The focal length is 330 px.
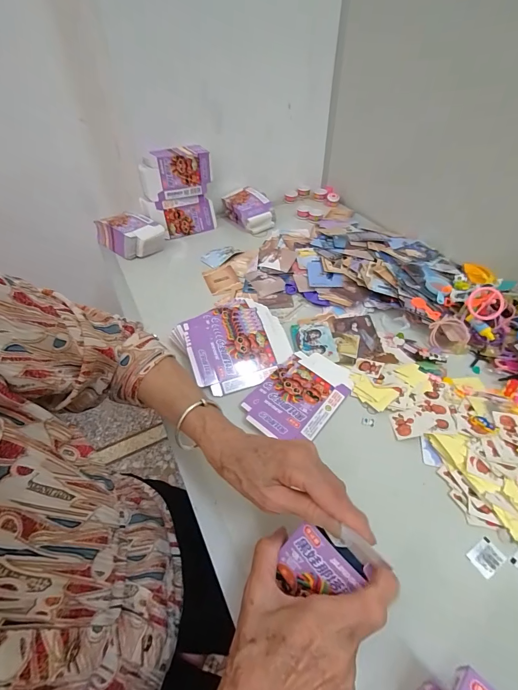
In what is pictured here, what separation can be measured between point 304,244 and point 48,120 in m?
0.66

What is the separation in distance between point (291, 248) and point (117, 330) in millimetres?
452

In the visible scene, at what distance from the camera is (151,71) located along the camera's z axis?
1.989 ft

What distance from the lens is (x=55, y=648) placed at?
0.23 meters

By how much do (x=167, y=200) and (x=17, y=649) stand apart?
2.411 feet

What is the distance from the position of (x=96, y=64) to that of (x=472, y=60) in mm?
646

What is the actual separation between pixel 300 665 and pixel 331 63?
0.85 metres

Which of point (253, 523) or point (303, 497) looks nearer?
point (303, 497)

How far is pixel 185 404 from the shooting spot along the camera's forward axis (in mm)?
329

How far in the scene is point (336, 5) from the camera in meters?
0.48

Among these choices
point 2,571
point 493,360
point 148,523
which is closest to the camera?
point 2,571

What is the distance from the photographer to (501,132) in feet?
1.75

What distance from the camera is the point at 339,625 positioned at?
219 millimetres

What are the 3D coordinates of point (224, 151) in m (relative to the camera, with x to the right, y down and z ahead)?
(-0.096, -0.540, 0.928)

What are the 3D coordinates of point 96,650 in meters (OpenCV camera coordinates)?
(-0.126, 0.237, 0.258)

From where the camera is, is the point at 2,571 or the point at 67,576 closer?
the point at 2,571

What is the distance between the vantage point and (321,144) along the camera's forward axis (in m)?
0.89

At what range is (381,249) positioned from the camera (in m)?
0.69

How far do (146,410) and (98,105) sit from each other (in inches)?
34.94

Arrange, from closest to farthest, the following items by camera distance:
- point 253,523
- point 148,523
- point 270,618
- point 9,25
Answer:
point 270,618 → point 253,523 → point 148,523 → point 9,25

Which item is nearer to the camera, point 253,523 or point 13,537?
point 13,537

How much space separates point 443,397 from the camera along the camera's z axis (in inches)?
17.53

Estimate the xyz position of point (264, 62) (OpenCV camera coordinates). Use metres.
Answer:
(0.012, -0.569, 0.667)
